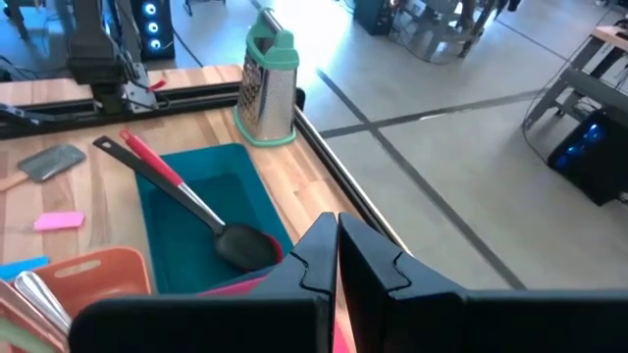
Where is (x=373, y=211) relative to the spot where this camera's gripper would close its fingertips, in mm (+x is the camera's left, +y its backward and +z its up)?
(-106, -504, -55)

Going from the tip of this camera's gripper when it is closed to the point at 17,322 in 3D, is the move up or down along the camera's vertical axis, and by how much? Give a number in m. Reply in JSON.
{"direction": "down", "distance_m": 0.141}

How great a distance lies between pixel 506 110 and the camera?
2.914 m

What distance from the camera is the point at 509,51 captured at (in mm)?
3896

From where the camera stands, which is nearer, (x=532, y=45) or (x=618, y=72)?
(x=618, y=72)

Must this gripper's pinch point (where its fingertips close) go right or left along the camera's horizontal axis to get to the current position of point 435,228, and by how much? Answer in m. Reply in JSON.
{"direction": "right", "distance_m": 0.671}

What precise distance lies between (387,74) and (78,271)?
2.968 m

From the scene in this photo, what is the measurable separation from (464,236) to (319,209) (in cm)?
146.0

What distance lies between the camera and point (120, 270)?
1.351 feet

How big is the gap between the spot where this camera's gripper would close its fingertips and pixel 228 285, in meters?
0.345

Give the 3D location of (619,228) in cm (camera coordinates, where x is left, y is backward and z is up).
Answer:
(-201.3, -207.0, -36.7)

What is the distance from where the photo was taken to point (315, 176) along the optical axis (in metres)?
0.664

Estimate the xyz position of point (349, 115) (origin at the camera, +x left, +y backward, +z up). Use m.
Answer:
(-0.279, -2.384, 0.432)

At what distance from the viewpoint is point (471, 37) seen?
347.3cm

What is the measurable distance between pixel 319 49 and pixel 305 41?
0.593ft

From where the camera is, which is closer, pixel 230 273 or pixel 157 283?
pixel 157 283

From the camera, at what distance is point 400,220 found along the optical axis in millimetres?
1762

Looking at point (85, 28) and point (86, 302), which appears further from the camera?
point (85, 28)

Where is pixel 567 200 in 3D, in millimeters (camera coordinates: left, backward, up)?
(-1759, -2174, -189)

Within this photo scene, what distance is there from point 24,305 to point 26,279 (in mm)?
27

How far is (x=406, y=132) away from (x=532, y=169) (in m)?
0.973

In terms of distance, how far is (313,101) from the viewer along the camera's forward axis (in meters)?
2.418

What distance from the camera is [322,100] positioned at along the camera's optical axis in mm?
2452

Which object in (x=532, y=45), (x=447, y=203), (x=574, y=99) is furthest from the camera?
(x=532, y=45)

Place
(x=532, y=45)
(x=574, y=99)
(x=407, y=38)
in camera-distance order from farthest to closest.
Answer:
(x=532, y=45) > (x=407, y=38) > (x=574, y=99)

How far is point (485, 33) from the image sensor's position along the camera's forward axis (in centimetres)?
411.5

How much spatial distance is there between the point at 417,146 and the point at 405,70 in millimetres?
1169
